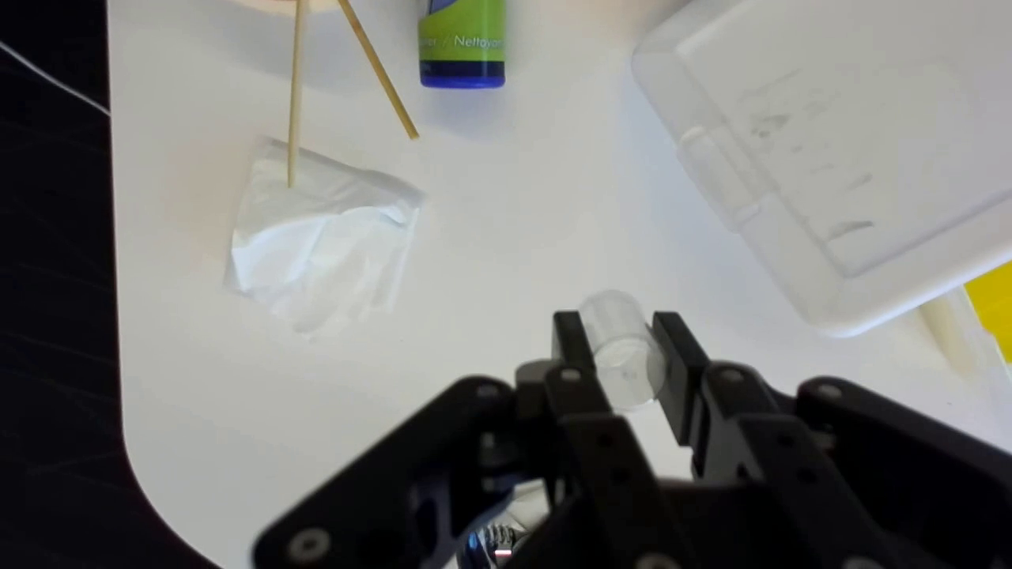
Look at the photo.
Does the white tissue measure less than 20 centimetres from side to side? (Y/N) Y
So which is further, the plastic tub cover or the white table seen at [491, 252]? The white table
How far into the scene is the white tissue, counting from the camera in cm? Roughly 38.8 centimetres
